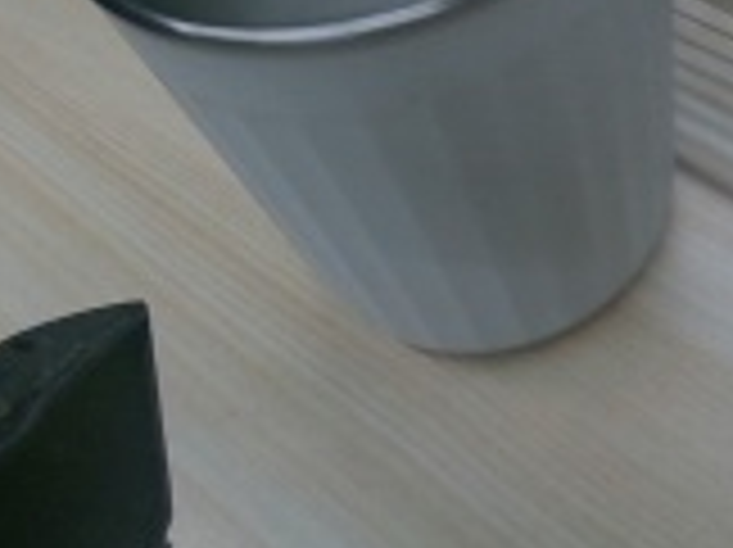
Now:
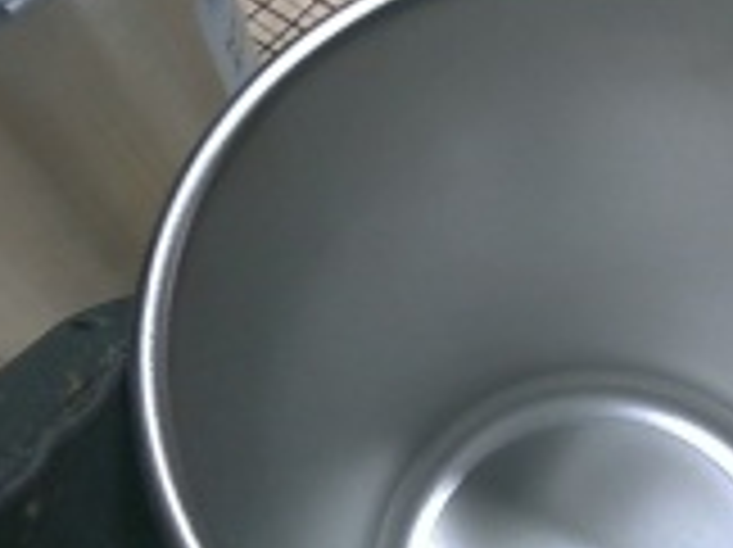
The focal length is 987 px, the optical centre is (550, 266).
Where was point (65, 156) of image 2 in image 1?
out of view
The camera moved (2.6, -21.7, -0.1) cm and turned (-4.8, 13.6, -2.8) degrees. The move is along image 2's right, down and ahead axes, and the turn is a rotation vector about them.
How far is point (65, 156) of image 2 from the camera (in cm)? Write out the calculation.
Match in image 1: out of view, so can't triangulate
Estimated depth: about 14.1 cm
